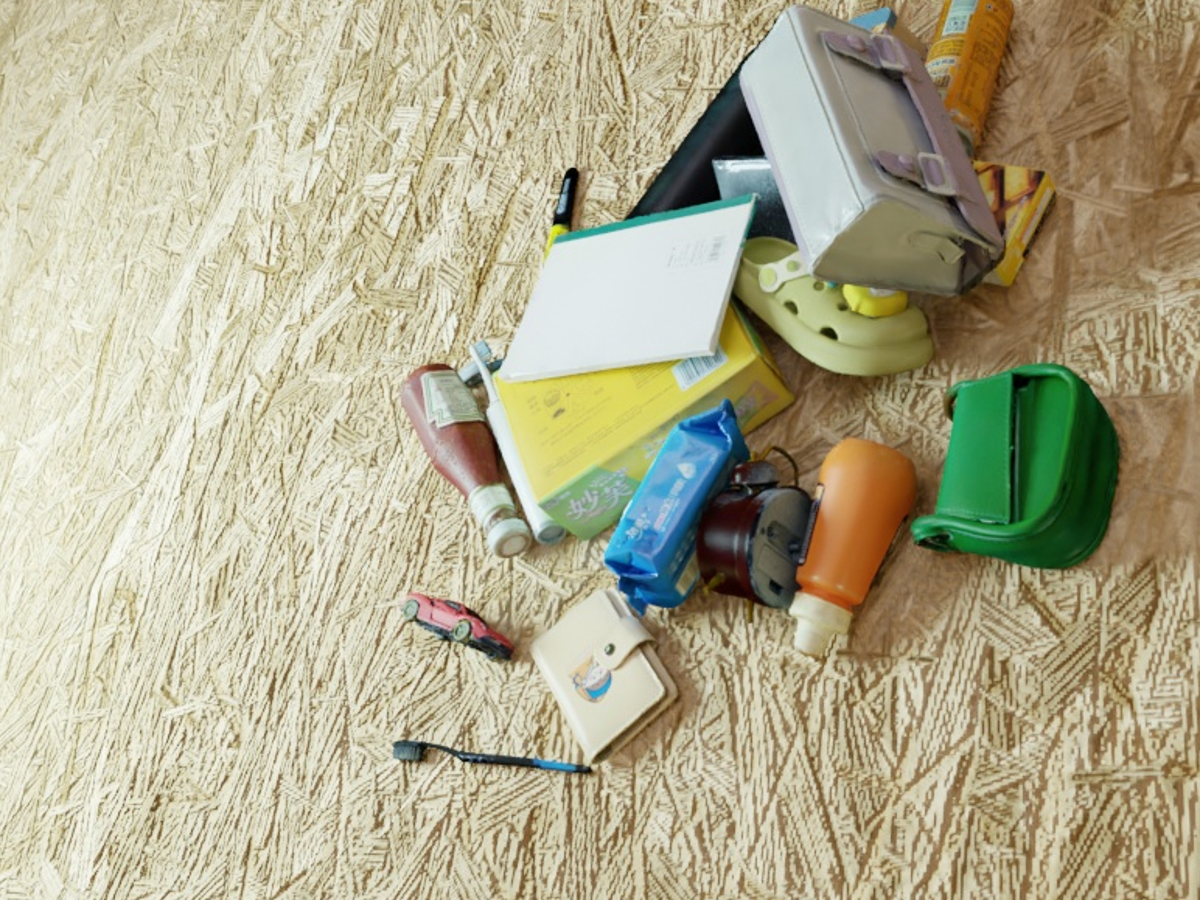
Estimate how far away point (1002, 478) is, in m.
0.896
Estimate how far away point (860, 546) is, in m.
0.932
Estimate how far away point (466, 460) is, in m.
1.173
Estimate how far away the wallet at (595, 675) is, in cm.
103.9
